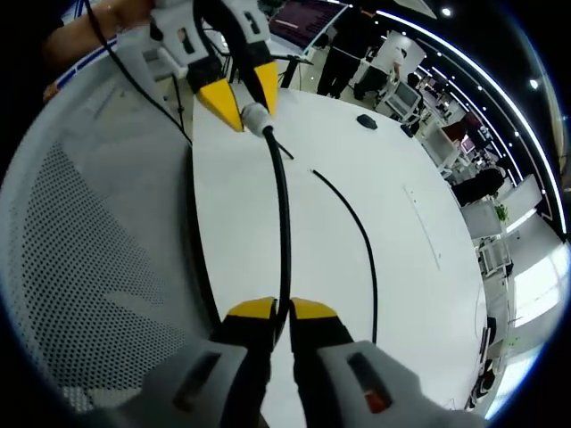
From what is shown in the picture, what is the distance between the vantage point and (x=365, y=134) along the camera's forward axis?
1.884 feet

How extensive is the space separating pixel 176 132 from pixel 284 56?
14.45 inches

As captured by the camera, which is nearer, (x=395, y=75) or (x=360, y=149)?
(x=360, y=149)

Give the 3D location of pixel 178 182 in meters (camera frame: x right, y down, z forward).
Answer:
(-0.172, -0.055, 0.268)

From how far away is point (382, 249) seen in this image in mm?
351

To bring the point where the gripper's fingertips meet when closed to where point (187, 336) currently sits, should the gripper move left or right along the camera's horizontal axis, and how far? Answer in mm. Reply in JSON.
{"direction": "left", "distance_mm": 113}

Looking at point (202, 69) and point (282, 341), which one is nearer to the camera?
point (202, 69)

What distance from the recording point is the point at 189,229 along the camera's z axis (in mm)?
261

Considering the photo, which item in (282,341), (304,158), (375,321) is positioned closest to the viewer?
(282,341)

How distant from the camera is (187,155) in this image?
0.32 meters

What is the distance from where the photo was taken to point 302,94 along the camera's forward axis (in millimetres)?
569

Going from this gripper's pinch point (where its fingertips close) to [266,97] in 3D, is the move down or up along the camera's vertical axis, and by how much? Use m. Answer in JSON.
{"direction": "up", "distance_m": 0.153}

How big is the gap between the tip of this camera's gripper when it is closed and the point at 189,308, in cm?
15.0

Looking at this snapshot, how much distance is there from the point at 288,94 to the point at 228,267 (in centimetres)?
56.9

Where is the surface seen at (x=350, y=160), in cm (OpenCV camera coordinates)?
(16.9, -14.3, 45.2)

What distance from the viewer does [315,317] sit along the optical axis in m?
0.08

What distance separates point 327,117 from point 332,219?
381 millimetres

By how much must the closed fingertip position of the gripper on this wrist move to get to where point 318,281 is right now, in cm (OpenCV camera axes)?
(4.7, 3.9, 15.0)

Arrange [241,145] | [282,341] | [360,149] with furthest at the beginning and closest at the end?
[360,149] → [241,145] → [282,341]

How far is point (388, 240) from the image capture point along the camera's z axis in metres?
0.37

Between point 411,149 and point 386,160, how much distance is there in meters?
0.37

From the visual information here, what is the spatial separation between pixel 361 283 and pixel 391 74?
11.971 feet

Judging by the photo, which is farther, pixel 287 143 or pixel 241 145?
pixel 287 143

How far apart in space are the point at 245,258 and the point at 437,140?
7.674 feet

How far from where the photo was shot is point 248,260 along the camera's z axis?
256 mm

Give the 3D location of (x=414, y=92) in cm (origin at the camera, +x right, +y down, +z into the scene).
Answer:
(176.3, -168.9, 167.8)

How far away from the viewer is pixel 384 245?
14.08 inches
